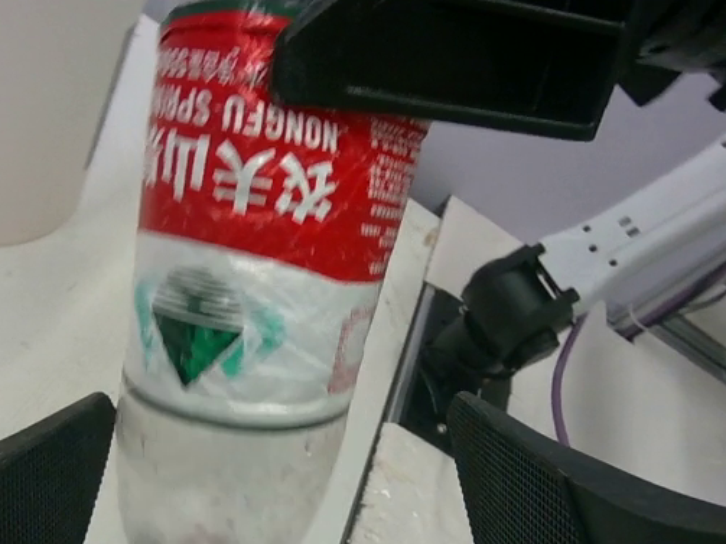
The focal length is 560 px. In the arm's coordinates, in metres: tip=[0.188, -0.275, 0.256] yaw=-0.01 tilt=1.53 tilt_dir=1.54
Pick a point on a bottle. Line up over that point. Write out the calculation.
Bottle: at (274, 202)
Spot straight below the gripper: (274, 433)
Error right in the image ≈ -0.022 m
Error up in the image ≈ 0.026 m
Image right, in the arm's axes = (cos(yaw), sin(yaw)) = (cos(-0.01), sin(-0.01)) = (1.000, -0.010)
Image up, in the arm's axes = (-sin(yaw), cos(yaw)) = (0.010, 1.000)
Move = error right · image right + error up · image up = -0.022 · (1.000, -0.010) + 0.026 · (0.010, 1.000) = (-0.022, 0.026) m
Goal = tip + move = (0.188, -0.275) + (-0.022, 0.026) = (0.166, -0.249) m
Distance to move = √((-0.022)² + 0.026²) = 0.034 m
Lined up before the move (within 0.02 m)? 0.034 ≥ 0.02, so no
